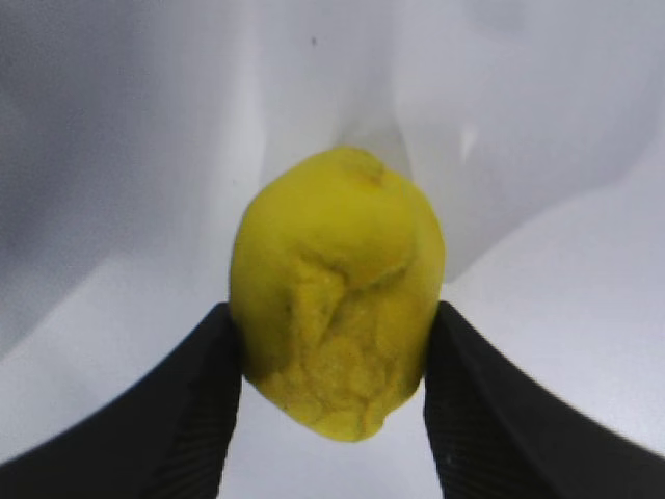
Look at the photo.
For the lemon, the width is 4.5 centimeters.
